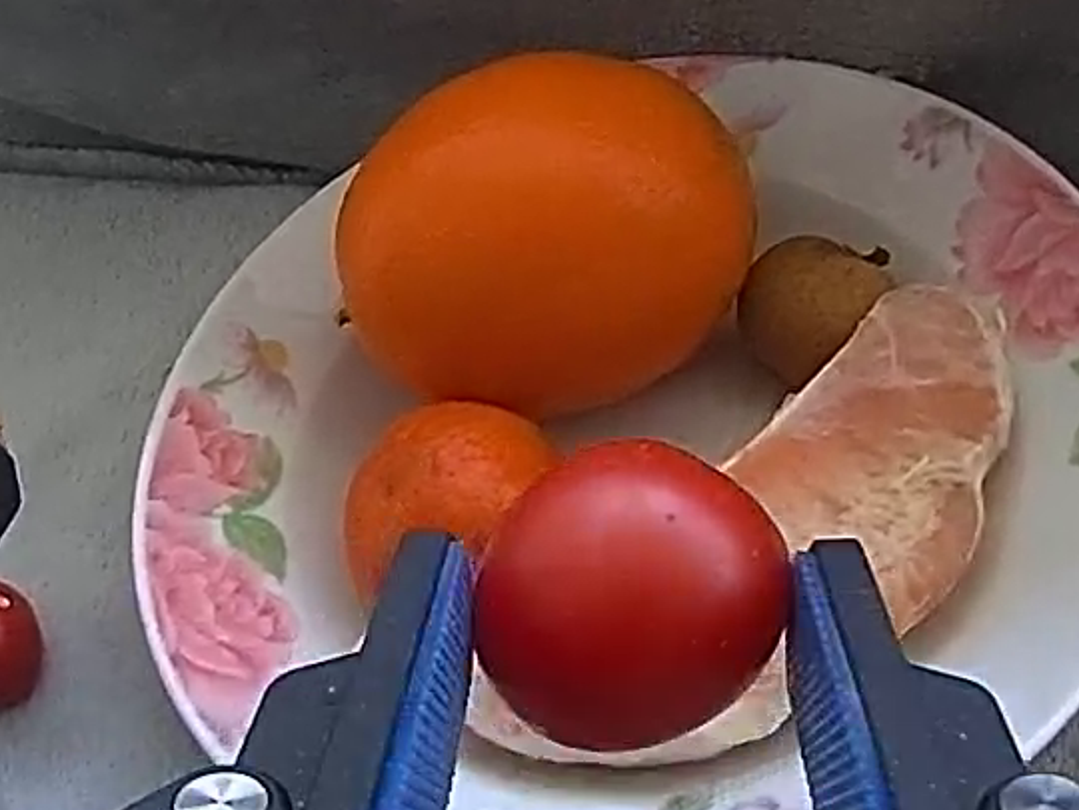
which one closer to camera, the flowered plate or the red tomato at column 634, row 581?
The red tomato.
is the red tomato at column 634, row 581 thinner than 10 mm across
No.
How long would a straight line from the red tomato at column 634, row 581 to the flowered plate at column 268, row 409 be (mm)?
136 mm.
